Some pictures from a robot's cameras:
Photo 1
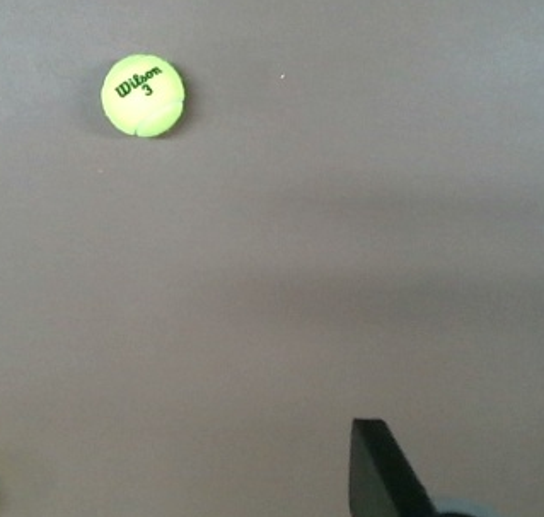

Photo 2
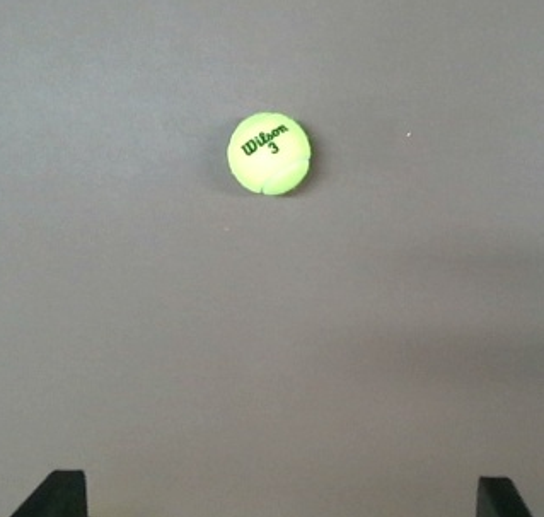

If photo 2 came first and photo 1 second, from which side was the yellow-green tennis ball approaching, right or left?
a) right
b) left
a) right
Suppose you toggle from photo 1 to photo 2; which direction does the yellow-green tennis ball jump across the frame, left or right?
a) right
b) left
a) right
